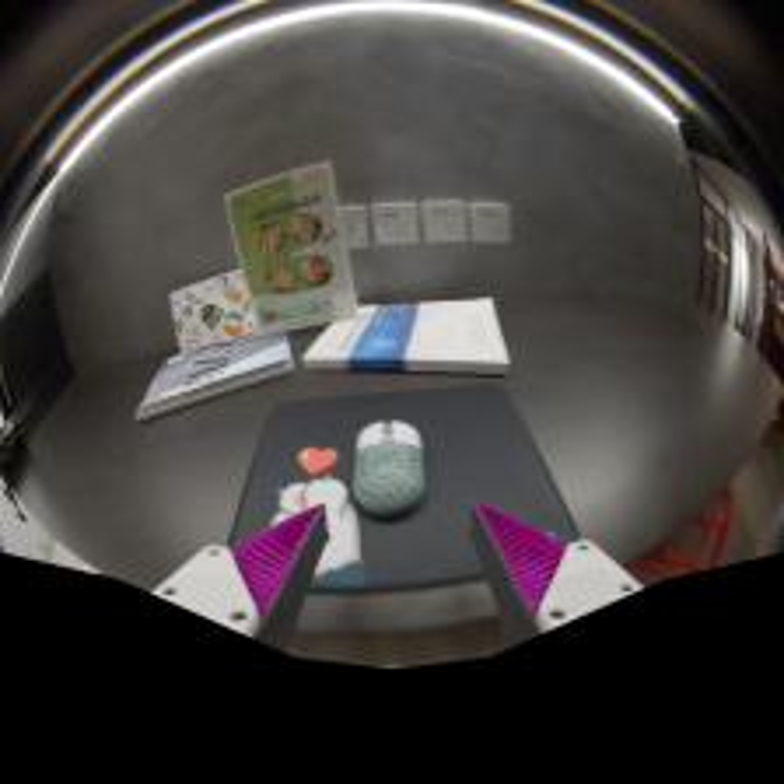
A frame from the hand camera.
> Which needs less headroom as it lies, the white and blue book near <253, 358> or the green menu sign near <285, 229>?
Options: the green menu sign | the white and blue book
the white and blue book
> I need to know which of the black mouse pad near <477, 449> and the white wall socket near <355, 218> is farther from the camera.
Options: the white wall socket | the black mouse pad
the white wall socket
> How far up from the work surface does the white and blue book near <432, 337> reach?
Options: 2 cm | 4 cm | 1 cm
4 cm
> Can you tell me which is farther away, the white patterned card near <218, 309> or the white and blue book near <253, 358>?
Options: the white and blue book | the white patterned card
the white patterned card
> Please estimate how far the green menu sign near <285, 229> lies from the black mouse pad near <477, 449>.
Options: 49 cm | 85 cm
49 cm
